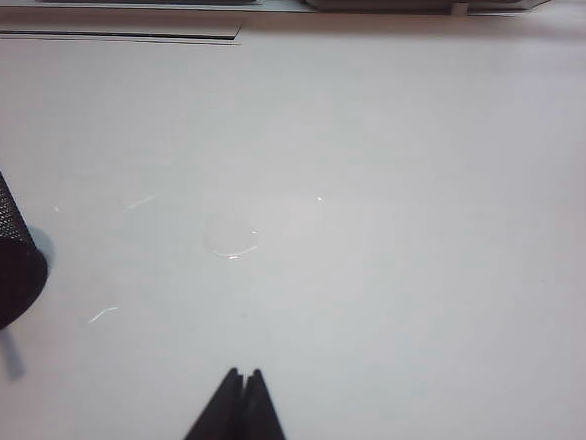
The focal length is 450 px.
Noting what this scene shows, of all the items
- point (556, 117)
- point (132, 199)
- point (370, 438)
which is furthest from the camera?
point (556, 117)

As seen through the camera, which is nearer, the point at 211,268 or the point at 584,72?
the point at 211,268

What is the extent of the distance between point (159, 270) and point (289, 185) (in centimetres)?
12.2

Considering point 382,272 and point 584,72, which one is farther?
point 584,72

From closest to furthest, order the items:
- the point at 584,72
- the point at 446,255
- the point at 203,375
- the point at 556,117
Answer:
the point at 203,375
the point at 446,255
the point at 556,117
the point at 584,72

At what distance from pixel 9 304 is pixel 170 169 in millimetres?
157

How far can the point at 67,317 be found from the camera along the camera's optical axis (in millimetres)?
256

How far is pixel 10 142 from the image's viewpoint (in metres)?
0.407

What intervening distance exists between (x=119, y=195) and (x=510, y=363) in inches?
11.05

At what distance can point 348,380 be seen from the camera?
226mm

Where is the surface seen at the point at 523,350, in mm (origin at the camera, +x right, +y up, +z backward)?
(120, -68, -240)

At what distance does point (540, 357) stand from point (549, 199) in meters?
0.148

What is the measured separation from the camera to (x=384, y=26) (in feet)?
2.170

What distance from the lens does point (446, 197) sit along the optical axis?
34.2 cm

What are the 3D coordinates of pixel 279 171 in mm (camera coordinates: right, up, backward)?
(-11, 40, -369)

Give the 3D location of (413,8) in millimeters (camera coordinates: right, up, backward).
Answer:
(188, 330, -709)

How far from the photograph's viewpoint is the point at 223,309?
0.852 feet

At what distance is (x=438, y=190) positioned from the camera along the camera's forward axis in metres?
0.349

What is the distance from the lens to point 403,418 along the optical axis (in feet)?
0.696

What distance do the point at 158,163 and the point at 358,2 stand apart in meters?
0.489

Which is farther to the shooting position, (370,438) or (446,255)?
(446,255)

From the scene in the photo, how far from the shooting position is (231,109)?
457 mm

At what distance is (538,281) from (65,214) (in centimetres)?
31.7
